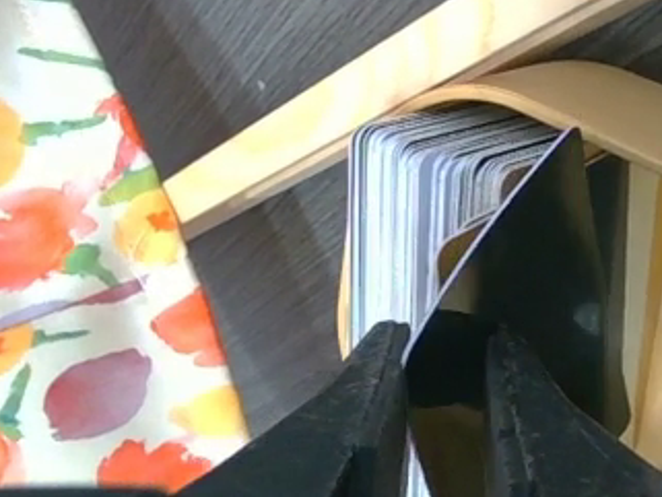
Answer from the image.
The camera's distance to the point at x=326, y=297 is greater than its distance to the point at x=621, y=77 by 0.118m.
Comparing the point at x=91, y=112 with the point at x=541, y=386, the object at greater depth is the point at x=91, y=112.
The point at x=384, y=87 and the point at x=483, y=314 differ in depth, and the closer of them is the point at x=483, y=314.
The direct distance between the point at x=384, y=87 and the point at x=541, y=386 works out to 0.088m.
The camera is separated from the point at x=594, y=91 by 0.161m.
